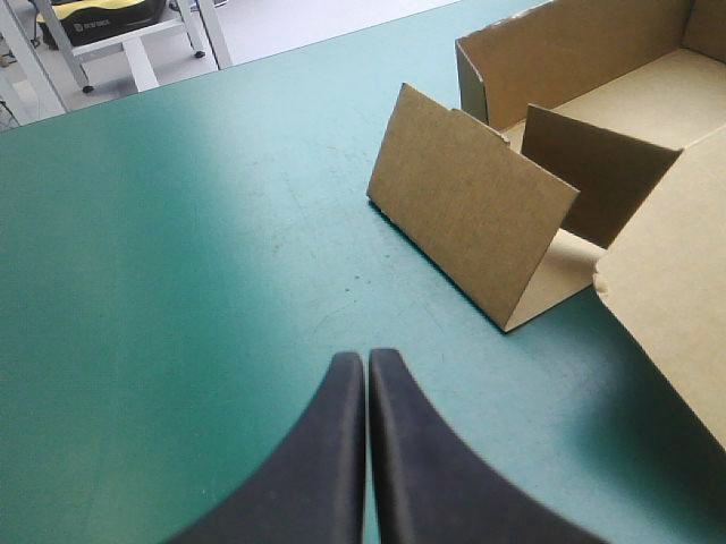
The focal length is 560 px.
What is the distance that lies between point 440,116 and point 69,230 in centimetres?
34.1

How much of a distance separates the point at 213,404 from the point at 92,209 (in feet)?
0.881

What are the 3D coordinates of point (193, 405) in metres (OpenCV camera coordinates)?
(-0.102, 0.100, 0.348)

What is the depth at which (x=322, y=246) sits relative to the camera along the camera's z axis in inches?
17.31

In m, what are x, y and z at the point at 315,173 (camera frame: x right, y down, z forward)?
(-0.039, -0.065, 0.514)

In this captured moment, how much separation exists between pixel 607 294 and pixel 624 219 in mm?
112

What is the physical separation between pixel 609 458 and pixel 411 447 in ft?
0.833

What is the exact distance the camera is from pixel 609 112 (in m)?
0.515

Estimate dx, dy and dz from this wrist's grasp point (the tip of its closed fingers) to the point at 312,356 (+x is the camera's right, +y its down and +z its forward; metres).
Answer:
(-0.031, 0.041, 0.241)

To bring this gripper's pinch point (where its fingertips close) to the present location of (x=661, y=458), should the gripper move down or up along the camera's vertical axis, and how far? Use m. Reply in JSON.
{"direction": "down", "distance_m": 0.076}

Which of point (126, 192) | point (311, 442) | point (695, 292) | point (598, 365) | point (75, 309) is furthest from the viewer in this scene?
point (126, 192)

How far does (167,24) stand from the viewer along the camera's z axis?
3081 mm

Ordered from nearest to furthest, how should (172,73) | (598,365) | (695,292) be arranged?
(695,292) < (598,365) < (172,73)

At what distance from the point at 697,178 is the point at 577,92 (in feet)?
1.019

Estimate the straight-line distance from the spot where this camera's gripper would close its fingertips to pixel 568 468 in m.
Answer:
0.214

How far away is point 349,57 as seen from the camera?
2.252 feet

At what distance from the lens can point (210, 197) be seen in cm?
50.9

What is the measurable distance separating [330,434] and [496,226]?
0.287m

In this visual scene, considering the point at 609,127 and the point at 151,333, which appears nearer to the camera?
the point at 151,333

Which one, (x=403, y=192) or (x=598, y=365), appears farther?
(x=403, y=192)

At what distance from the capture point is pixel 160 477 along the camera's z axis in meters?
0.316

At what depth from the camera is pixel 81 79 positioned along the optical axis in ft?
9.881

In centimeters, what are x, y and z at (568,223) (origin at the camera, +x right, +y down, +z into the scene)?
(14.8, -1.4, 39.7)

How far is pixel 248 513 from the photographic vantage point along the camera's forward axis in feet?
0.210

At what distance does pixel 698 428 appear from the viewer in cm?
29.3

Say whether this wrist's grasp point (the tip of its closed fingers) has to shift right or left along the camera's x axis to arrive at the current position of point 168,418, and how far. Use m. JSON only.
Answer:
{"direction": "left", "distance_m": 0.117}

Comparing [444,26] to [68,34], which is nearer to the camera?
[444,26]
